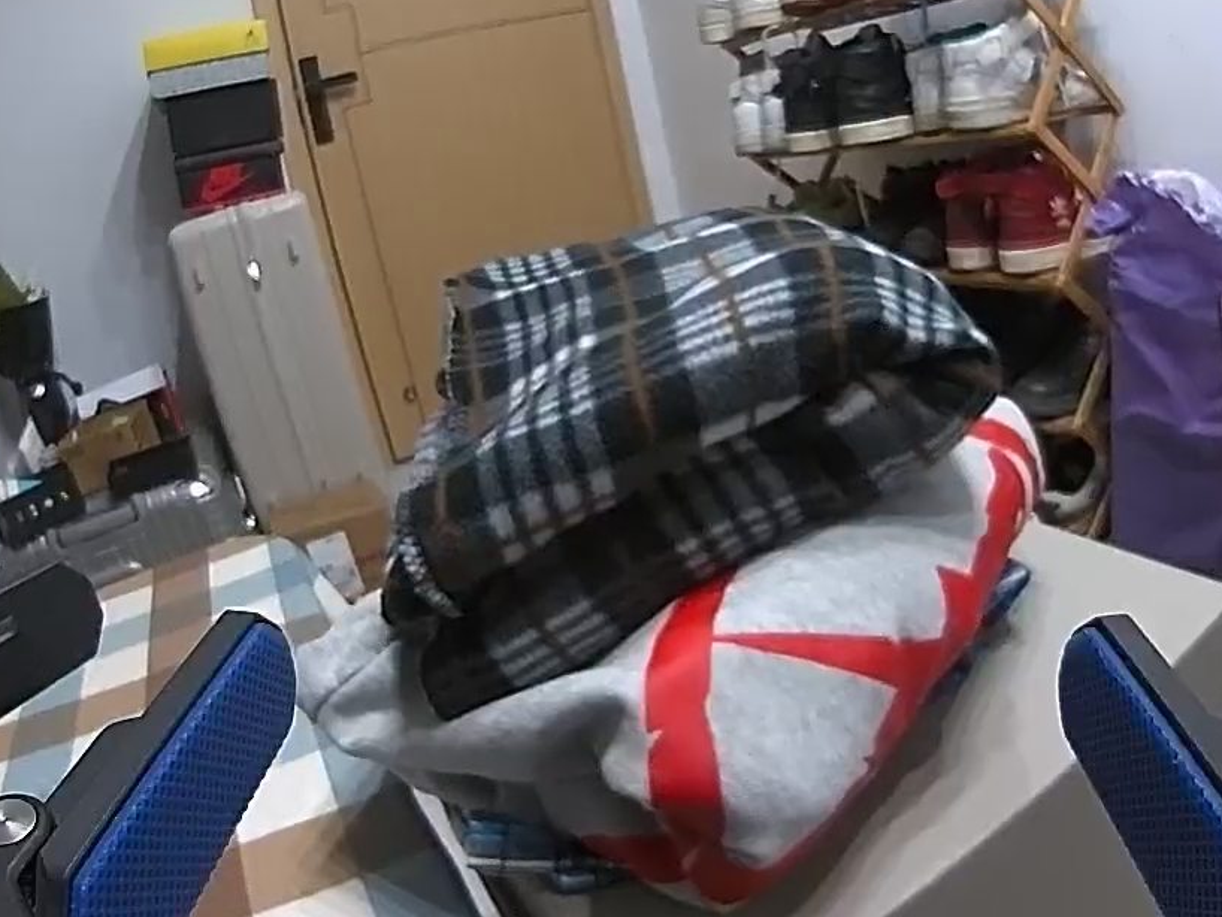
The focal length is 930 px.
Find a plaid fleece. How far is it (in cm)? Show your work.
Position in the image: (698, 390)
Edges: (390, 546), (898, 257)
Span in the image = √((898 - 390)² + (546 - 257)²) = 584 px
True span ≈ 21.5 cm
Distance = focal length × true span / span in the image = 930 × 21.5 / 584 = 34.2 cm
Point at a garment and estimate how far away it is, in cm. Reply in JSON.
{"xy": [723, 735], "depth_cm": 26.0}
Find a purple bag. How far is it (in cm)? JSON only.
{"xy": [1195, 250], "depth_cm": 93.8}
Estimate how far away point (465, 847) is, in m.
0.316
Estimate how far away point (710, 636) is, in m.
0.288
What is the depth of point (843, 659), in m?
0.290
